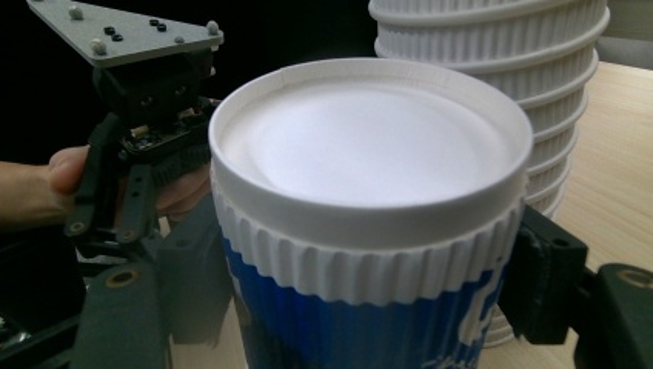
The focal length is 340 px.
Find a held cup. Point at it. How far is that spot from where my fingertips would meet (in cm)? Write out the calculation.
Where the fingertips would meet: pixel (352, 209), depth ≈ 11.2 cm
Held cup: pixel (370, 231), depth ≈ 5.0 cm
Forward = object depth - fingertip depth = 5.0 - 11.2 = -6.2 cm
Right of the fingertips ≈ -0.2 cm
Down from the fingertips ≈ -0.1 cm
Straight-line distance = √(forward² + right² + down²) = √((-6.2)² + (-0.2)² + (-0.1)²) = 6.2 cm
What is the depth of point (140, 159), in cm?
17.9
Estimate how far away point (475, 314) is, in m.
0.064
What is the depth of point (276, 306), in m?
0.062
